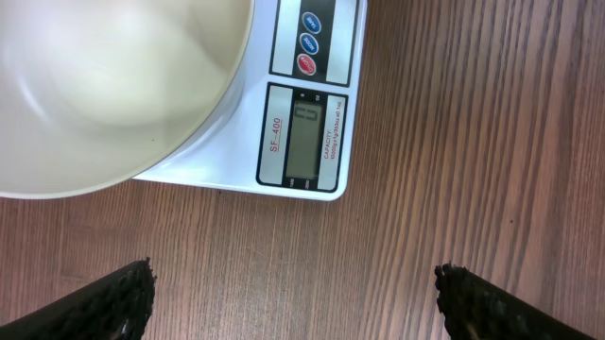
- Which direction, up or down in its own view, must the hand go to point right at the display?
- up
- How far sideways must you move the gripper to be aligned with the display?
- right 0.003m
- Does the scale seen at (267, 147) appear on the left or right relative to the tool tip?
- left
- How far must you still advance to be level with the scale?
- about 0.117m
